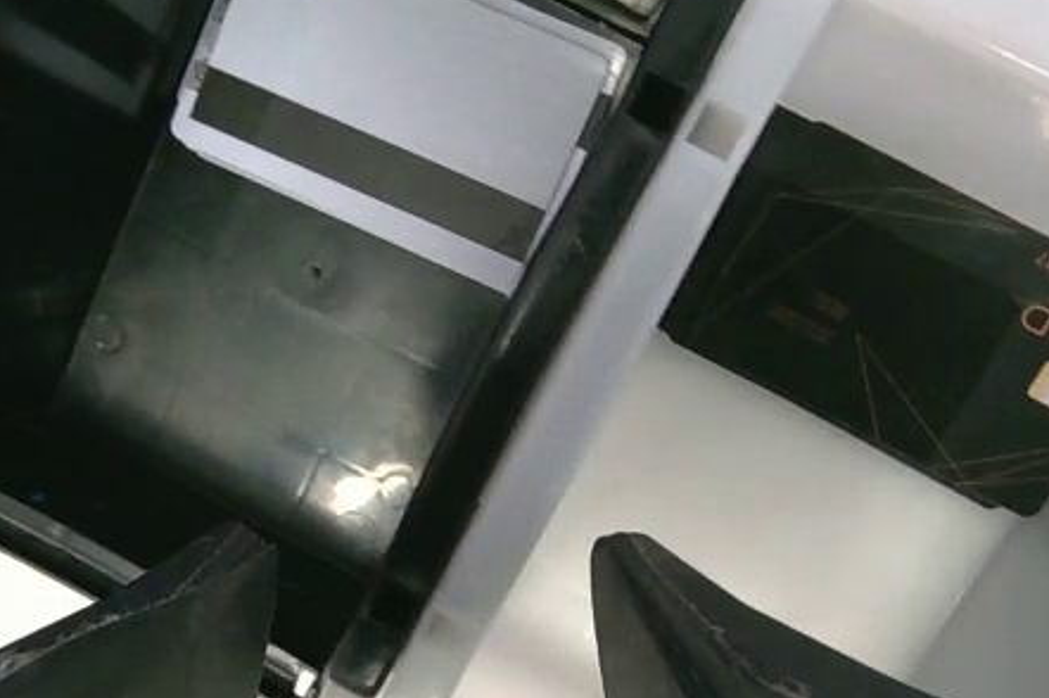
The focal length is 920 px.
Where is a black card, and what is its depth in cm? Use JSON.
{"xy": [964, 343], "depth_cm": 20.2}
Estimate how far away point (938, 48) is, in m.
0.141
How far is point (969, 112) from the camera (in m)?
0.161
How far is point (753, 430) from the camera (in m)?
0.222
